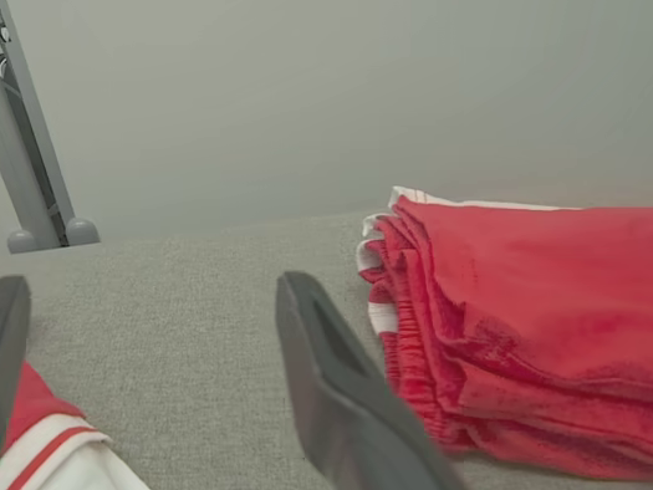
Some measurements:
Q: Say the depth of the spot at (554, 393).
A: 9.4 in
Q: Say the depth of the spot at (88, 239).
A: 28.1 in
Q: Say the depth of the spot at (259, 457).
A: 9.8 in
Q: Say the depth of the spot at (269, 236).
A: 16.1 in
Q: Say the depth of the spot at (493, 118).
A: 27.4 in
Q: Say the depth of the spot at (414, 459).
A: 3.2 in
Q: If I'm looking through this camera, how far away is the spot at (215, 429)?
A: 10.2 in
